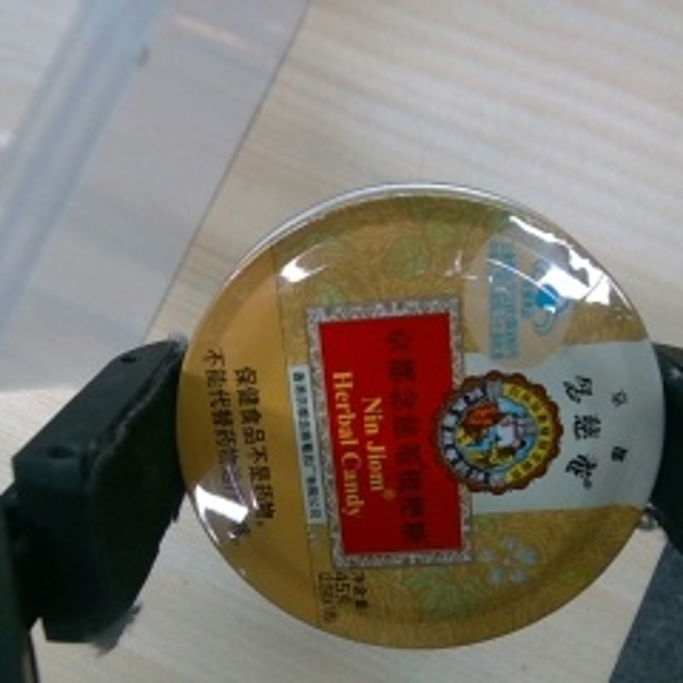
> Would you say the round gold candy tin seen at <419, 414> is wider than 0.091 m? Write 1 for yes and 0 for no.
0
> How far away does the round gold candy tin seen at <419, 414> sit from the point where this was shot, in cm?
7.6 cm
